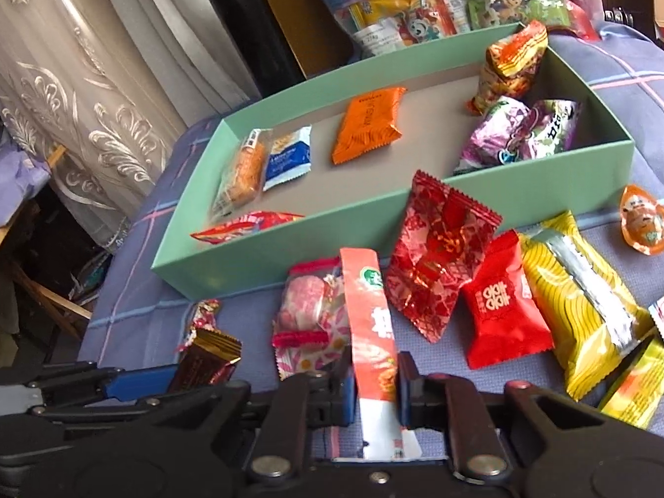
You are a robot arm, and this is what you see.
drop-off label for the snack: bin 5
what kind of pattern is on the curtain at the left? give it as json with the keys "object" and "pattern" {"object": "curtain", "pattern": "leafy swirls"}
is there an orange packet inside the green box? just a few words yes, there is
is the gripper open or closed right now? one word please closed
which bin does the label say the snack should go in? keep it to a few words bin 5
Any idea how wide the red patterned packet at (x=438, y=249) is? 1.9 inches or so.
